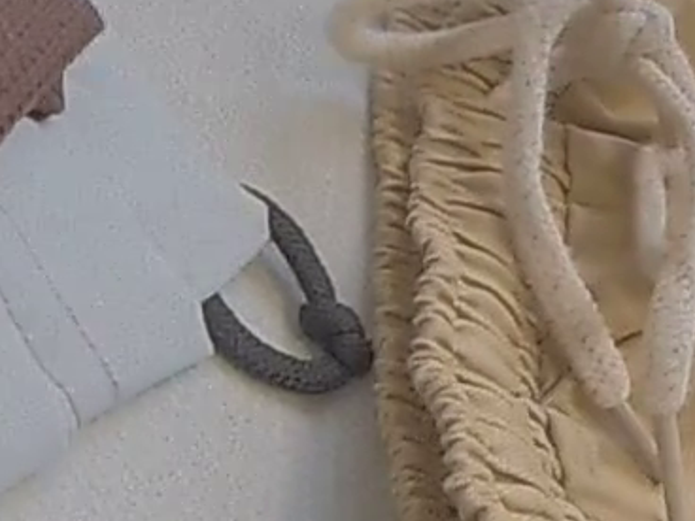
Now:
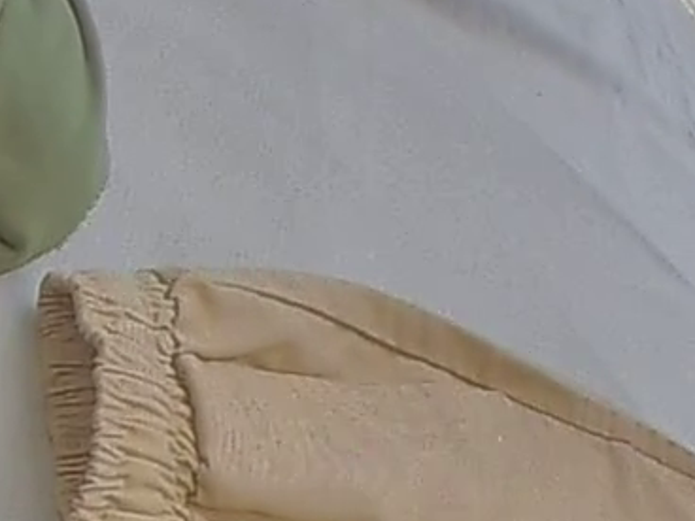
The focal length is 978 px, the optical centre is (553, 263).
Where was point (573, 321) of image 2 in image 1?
out of view
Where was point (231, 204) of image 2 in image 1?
out of view
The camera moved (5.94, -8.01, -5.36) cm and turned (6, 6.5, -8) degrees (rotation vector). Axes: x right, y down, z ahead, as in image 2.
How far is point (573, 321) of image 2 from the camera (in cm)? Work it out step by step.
In image 1: out of view, so can't triangulate
Depth by eye ≈ 48.0 cm
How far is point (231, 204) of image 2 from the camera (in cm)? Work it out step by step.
In image 1: out of view, so can't triangulate
Depth by eye ≈ 31.6 cm
